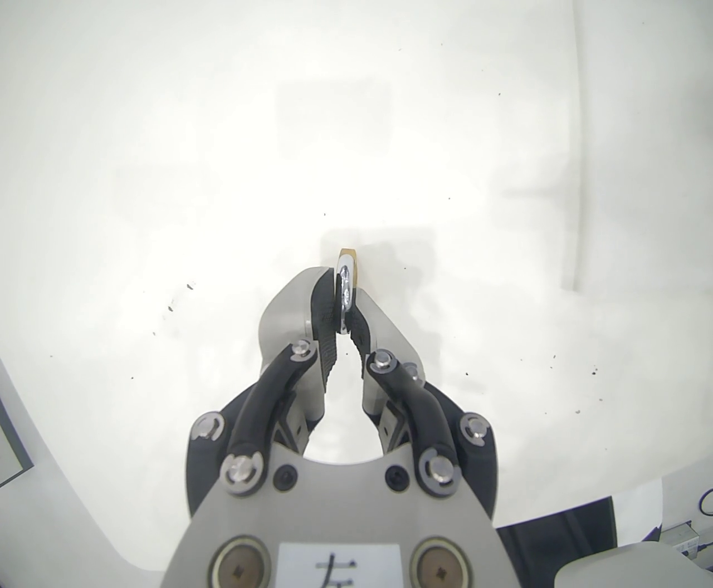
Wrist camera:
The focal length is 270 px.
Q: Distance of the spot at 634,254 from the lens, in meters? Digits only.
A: 0.149
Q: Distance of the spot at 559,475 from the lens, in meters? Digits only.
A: 0.185
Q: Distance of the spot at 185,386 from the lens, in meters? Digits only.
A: 0.202
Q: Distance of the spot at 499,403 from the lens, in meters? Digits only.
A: 0.179
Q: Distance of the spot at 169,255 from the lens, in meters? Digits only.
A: 0.182
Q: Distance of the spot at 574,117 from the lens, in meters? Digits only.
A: 0.140
